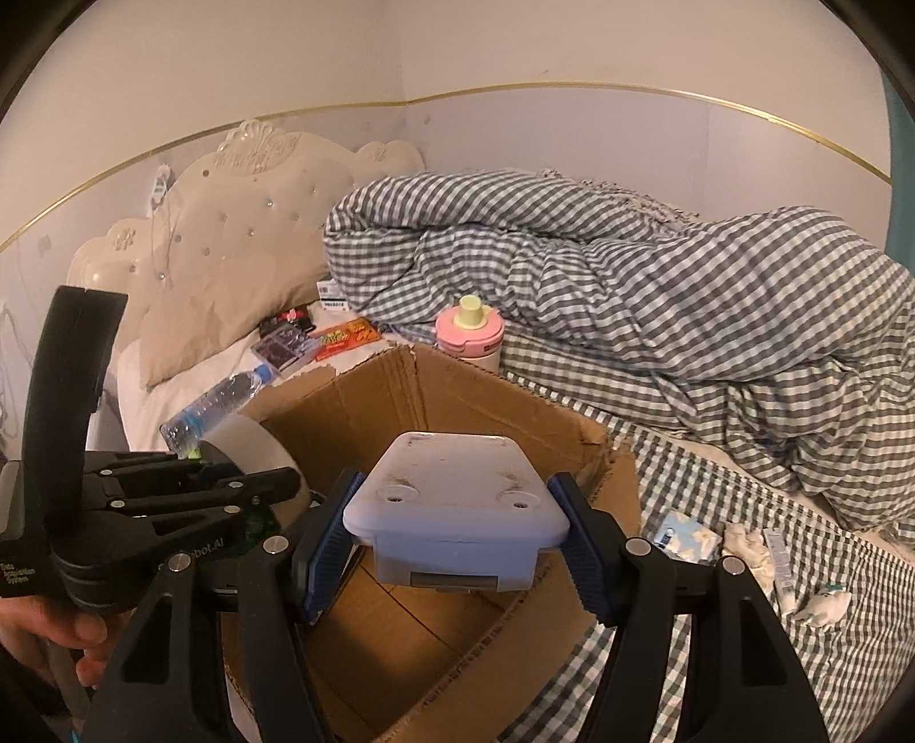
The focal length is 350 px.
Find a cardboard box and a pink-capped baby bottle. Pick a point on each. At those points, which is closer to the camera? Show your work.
Cardboard box: at (401, 664), depth ~ 22.5 cm
Pink-capped baby bottle: at (472, 328), depth ~ 41.5 cm
Compare the depths: 22.5 < 41.5
Closer to the camera: cardboard box
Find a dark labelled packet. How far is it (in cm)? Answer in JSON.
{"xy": [297, 315], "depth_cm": 72.1}
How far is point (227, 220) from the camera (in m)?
0.915
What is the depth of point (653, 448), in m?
0.398
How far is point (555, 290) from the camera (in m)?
0.437
